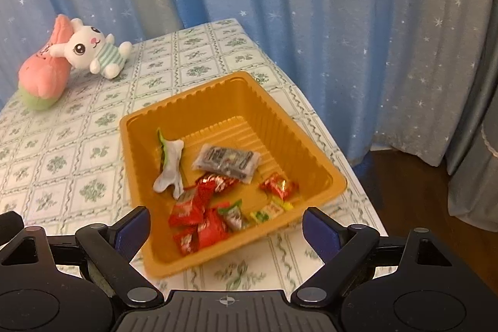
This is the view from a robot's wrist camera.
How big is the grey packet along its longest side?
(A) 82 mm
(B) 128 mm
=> A
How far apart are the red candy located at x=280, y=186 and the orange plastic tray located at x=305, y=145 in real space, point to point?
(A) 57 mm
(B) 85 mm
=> A
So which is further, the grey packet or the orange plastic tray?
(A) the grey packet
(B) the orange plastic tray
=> A
